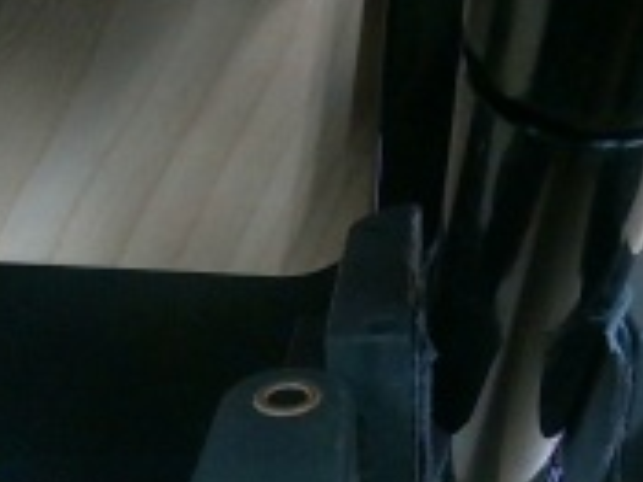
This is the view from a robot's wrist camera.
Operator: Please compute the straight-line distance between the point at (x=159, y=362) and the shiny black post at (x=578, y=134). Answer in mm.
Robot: 71 mm.
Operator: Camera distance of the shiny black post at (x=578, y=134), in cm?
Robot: 5.8 cm.
